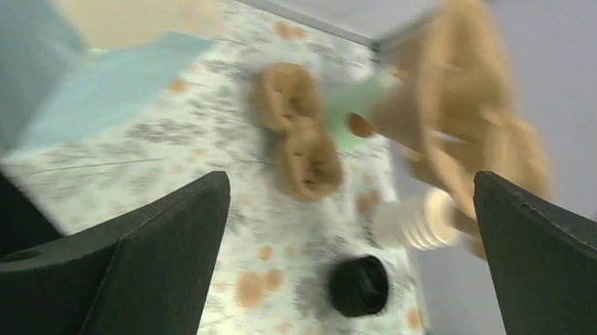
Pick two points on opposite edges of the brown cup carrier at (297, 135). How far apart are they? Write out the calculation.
Actual span ~ 21.5 cm
Endpoints: (277, 63), (316, 199)
Span in the image = sqrt((316 - 277)**2 + (199 - 63)**2) = 141 px
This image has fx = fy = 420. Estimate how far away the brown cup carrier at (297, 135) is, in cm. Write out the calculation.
Distance from the camera = focal length * actual span / span in the image = 420 * 21.5 / 141 = 64.0 cm
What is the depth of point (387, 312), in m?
0.745
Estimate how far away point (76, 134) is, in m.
0.446
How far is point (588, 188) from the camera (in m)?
0.710
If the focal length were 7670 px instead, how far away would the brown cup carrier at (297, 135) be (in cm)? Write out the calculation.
Distance from the camera = focal length * actual span / span in the image = 7670 * 21.5 / 141 = 1169.5 cm
